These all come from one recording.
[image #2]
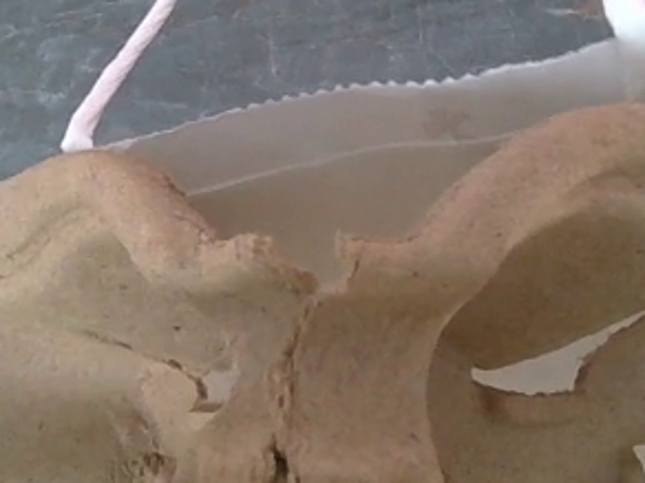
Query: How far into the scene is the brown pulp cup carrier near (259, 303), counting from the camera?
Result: 8.4 centimetres
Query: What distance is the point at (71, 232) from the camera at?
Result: 10.3 centimetres
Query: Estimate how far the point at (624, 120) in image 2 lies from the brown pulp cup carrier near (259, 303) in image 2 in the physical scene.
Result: 4.3 centimetres
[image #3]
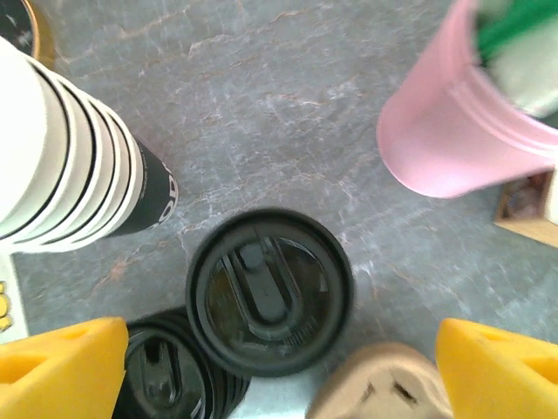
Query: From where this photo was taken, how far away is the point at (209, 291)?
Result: 16.8 centimetres
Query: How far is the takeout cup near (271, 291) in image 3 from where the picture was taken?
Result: 16.5 centimetres
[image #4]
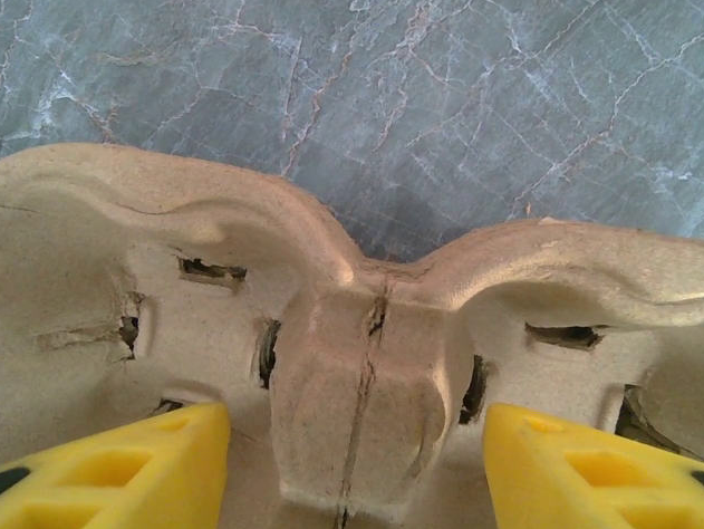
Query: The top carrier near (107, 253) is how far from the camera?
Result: 12.4 centimetres
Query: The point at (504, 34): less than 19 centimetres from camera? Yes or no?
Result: yes
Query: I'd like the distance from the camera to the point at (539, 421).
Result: 8.1 centimetres
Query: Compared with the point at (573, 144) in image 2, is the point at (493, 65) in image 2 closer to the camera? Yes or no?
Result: no
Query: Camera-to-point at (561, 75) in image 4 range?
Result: 14.6 centimetres
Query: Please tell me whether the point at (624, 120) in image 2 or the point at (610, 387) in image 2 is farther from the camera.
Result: the point at (610, 387) in image 2
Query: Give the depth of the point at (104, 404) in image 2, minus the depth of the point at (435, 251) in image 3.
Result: -16.5 centimetres
